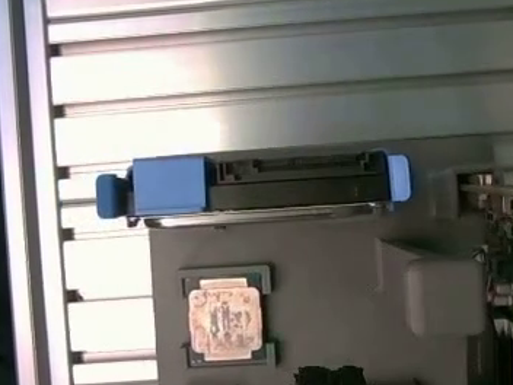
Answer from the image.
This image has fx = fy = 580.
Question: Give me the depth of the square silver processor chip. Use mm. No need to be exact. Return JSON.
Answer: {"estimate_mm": 342}

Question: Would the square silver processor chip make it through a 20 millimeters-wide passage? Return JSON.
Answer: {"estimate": false}

